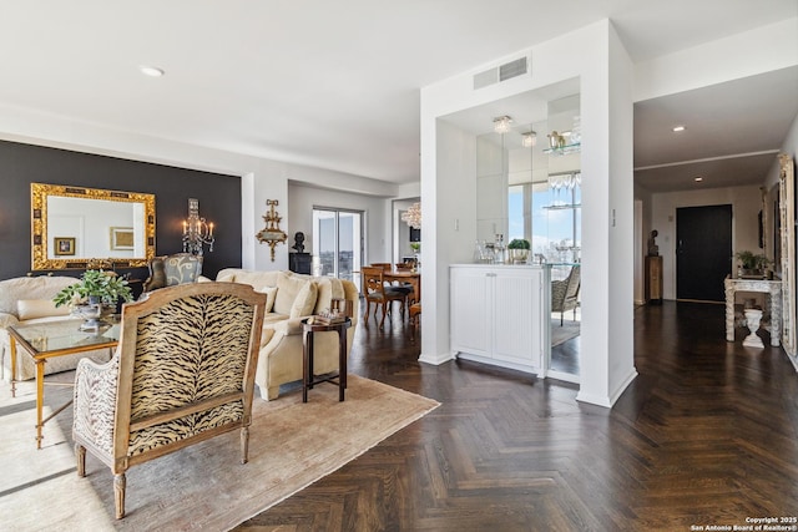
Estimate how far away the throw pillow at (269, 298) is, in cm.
428.1
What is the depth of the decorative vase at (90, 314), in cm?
287.3
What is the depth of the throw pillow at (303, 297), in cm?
336.9
